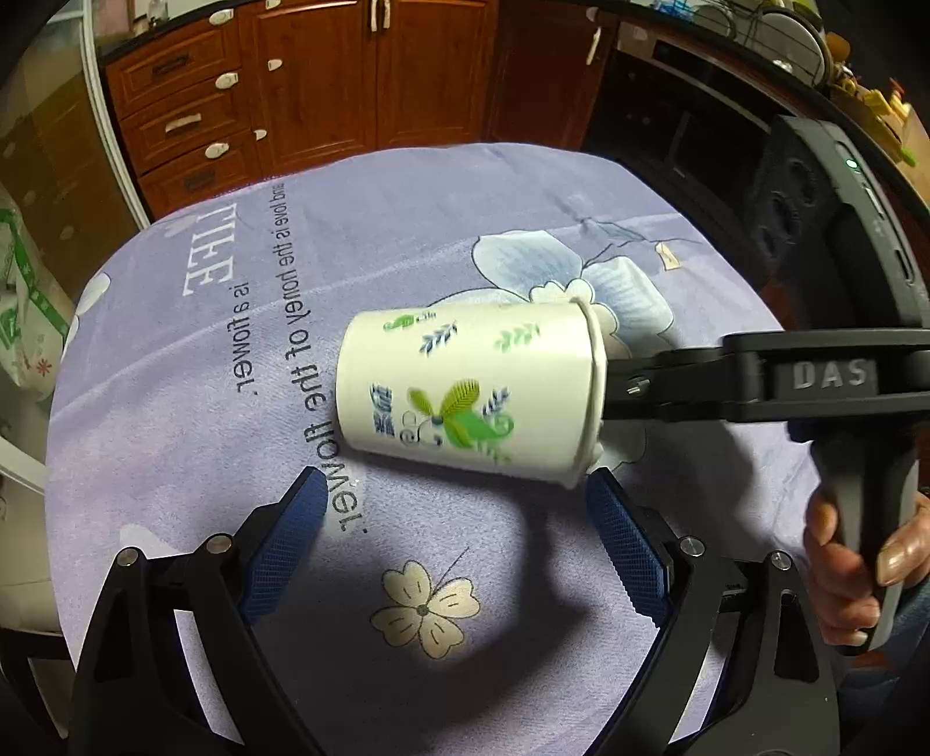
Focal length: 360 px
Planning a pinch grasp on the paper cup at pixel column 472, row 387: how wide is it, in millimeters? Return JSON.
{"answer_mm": 53}

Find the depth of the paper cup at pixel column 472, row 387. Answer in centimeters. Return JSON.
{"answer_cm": 10.2}

